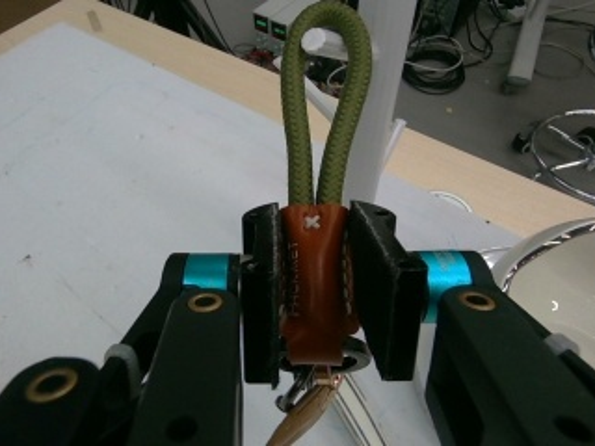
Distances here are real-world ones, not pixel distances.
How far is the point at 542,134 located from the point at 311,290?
1379 mm

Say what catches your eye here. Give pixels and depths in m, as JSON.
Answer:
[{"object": "bowl", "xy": [584, 287], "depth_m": 0.245}]

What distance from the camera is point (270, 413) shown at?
258 millimetres

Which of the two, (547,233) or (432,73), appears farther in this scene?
(432,73)

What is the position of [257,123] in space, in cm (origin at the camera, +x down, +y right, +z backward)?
(-10.1, -4.1, -40.9)

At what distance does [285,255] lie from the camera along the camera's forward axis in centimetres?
10.0

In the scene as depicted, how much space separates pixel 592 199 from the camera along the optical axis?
0.979 meters

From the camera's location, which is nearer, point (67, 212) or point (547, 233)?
point (547, 233)

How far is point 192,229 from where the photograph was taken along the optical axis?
1.108ft

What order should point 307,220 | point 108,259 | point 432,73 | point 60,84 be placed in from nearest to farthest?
point 307,220, point 108,259, point 60,84, point 432,73

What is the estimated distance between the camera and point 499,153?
1235mm

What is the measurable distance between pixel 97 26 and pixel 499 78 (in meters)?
1.328

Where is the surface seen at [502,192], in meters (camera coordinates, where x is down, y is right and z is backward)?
(-0.028, 0.185, -0.377)

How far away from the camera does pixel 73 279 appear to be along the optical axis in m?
0.312

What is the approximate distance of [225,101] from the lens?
43.0 centimetres

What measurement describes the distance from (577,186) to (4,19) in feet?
6.867

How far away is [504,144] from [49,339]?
1.301 m

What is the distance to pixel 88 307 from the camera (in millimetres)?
299
